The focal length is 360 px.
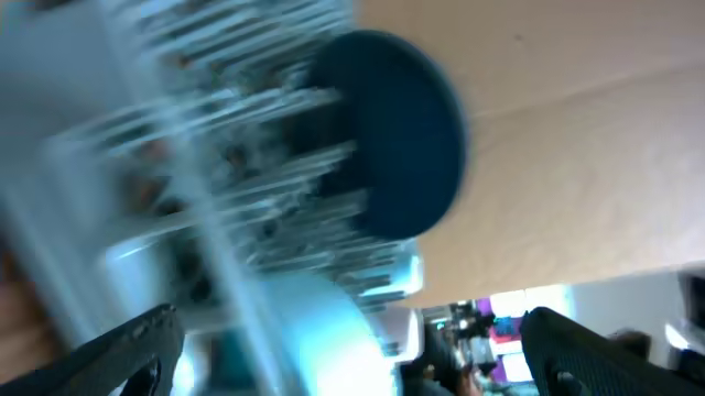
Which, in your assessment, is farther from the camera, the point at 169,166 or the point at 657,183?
the point at 657,183

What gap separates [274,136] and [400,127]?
131mm

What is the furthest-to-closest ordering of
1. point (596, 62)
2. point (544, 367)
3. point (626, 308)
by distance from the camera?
point (626, 308) → point (596, 62) → point (544, 367)

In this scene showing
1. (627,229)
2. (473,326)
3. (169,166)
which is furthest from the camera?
(473,326)

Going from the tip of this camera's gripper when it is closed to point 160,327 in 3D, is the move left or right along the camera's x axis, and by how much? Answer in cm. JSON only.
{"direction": "left", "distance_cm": 4.6}

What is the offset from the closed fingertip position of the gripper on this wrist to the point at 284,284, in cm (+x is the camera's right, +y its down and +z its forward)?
(-3.9, 1.5, 10.7)

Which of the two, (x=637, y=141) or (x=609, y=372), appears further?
(x=637, y=141)

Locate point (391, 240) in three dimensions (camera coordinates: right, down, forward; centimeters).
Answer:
(3.7, 4.3, 36.4)

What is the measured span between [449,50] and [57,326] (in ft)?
2.306

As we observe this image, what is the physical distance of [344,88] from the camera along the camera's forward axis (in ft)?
1.123

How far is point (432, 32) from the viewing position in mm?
680

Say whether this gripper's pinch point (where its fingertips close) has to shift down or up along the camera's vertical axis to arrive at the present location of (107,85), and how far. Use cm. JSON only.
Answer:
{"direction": "up", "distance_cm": 6.9}

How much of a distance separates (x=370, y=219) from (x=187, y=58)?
8.68 inches

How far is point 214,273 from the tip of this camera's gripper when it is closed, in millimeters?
57

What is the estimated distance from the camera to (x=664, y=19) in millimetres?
612

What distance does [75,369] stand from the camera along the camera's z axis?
0.062 meters

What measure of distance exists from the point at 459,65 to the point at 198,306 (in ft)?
2.233

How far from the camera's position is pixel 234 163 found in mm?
302

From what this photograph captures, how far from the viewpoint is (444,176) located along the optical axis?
0.306 meters

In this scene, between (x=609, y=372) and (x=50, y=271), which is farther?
(x=50, y=271)

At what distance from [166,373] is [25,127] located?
3.83 inches

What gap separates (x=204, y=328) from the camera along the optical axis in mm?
138

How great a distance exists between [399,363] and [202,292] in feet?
1.017

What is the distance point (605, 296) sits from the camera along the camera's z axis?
123.35 inches

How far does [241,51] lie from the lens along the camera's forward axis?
0.317 m

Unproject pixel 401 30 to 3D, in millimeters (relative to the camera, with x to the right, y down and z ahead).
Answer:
(89, -325, 688)

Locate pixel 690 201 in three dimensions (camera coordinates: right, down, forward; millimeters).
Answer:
(649, 7, 687)
